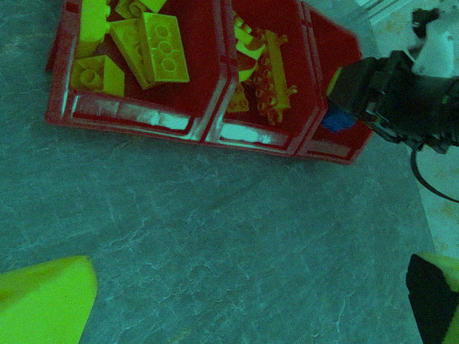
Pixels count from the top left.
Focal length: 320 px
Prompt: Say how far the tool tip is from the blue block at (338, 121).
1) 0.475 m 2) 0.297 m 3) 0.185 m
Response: 2) 0.297 m

